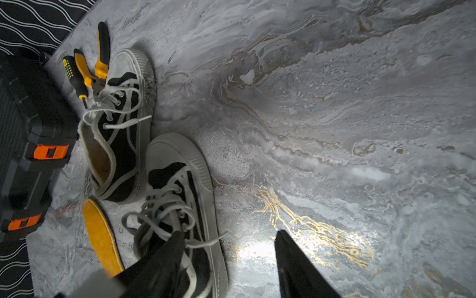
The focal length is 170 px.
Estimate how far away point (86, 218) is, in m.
0.37
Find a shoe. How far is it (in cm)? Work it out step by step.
Location: (114, 123)
Opposite edges: (107, 199), (124, 49)
Span in pixels = sqrt((124 - 107)^2 + (199 - 49)^2) = 151 px
Actual span ≈ 24.6 cm
Distance = focal length * actual span / span in pixels = 170 * 24.6 / 151 = 27.7 cm
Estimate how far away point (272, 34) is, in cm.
22.2
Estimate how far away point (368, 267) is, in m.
0.18
